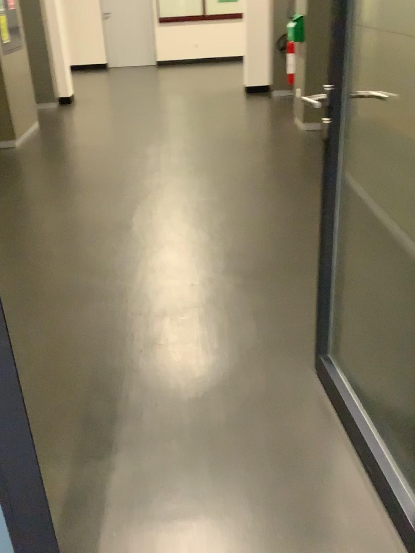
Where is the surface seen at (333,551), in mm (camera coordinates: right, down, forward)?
(332, 728, 1542)

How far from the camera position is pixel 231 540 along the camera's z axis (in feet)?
5.21

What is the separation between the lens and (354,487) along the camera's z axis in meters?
1.73

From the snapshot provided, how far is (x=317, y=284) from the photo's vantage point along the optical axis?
201 centimetres

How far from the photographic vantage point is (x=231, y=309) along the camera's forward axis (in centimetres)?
270

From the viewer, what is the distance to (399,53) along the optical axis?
3101mm

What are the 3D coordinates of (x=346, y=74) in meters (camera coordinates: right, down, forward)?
(0.41, -0.59, 1.63)

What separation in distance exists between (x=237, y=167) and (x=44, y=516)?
388 centimetres

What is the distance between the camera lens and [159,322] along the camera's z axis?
263cm

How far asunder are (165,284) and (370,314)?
1029mm

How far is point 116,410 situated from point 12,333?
81 centimetres

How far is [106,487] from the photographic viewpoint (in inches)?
69.7

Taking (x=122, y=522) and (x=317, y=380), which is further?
(x=317, y=380)

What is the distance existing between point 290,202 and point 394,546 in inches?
107

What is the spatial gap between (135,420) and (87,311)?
850 mm

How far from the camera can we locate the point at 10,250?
3458 millimetres

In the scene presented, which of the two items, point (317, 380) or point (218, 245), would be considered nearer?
point (317, 380)

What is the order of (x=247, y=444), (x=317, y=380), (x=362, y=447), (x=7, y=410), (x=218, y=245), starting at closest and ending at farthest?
(x=7, y=410)
(x=362, y=447)
(x=247, y=444)
(x=317, y=380)
(x=218, y=245)

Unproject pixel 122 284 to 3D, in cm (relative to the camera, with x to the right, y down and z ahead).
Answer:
(-45, 4, 297)

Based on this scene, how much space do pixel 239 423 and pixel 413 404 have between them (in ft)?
2.05

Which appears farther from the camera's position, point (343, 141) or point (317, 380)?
point (317, 380)

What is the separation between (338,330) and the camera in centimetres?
213

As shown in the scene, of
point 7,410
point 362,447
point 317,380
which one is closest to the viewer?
point 7,410
